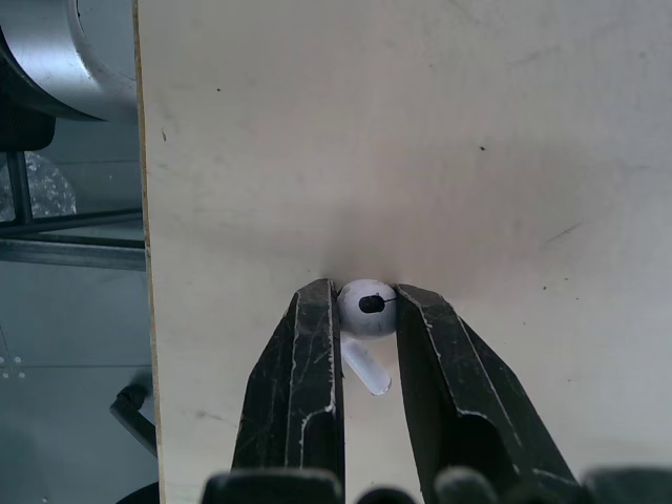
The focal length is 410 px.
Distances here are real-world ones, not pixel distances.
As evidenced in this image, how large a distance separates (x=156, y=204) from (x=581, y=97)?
0.100 m

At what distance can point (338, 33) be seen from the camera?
0.086 metres

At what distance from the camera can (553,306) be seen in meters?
0.105

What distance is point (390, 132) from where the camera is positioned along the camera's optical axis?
92mm

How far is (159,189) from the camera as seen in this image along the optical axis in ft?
0.319

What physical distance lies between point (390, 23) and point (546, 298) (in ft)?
0.249

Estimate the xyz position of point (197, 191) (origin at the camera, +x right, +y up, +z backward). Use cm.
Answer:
(-3.3, 1.4, -9.7)

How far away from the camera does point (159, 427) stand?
12.0 centimetres

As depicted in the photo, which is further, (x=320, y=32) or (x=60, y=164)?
(x=60, y=164)

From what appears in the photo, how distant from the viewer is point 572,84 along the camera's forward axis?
0.289ft

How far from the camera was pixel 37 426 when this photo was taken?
0.823 m

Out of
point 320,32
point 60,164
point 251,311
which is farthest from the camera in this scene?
point 60,164

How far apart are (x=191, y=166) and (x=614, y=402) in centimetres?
13.0

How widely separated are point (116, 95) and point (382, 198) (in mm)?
175

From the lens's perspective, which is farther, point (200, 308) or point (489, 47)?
point (200, 308)

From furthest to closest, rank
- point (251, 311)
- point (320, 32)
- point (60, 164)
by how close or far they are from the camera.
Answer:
1. point (60, 164)
2. point (251, 311)
3. point (320, 32)

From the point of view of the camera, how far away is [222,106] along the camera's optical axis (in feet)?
0.298

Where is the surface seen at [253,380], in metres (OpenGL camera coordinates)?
(-0.014, -0.021, -0.066)

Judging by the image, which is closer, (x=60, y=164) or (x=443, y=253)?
(x=443, y=253)

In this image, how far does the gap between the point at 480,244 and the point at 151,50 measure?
0.087m

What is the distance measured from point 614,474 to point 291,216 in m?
0.076

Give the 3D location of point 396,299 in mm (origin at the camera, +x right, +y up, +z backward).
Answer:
(14, -12, -99)

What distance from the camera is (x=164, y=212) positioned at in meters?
0.099
